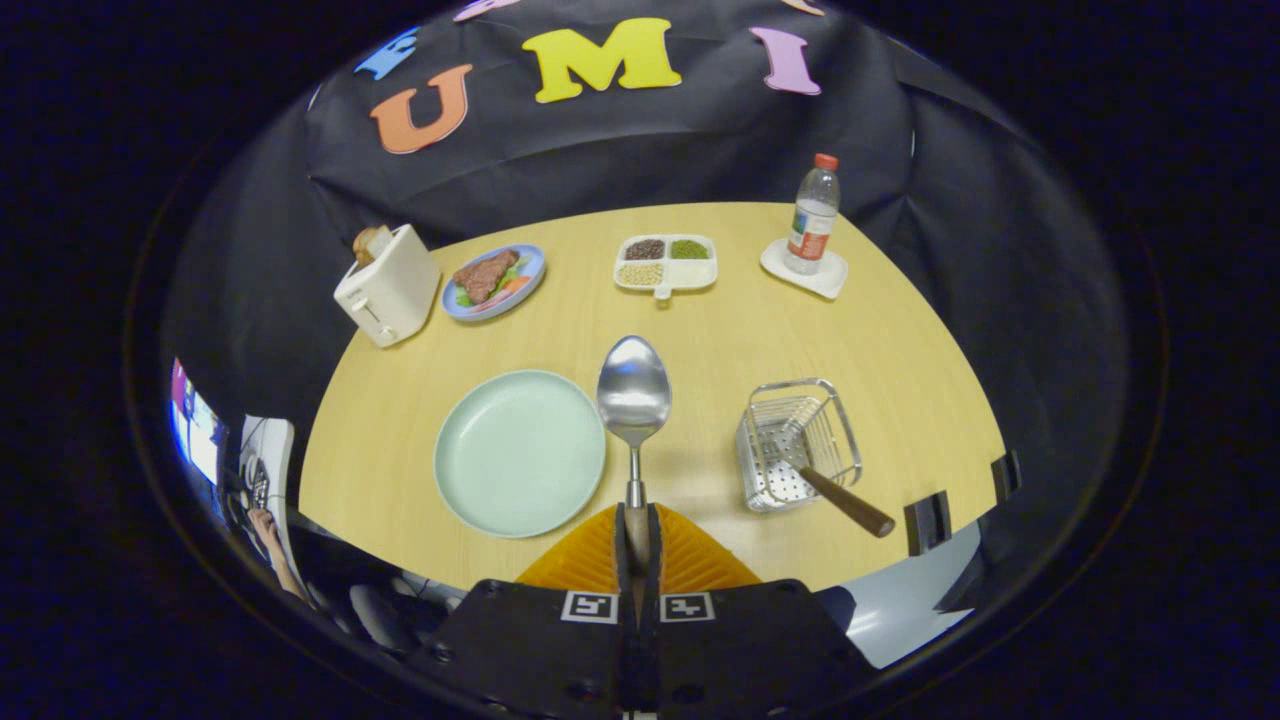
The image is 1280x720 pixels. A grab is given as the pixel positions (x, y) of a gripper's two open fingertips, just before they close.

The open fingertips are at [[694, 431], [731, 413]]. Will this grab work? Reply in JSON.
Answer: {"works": false, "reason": "finger_hits_object"}

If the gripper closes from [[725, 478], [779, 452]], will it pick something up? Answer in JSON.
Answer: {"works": true}

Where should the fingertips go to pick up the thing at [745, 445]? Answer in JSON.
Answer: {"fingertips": [[737, 486], [773, 464]]}

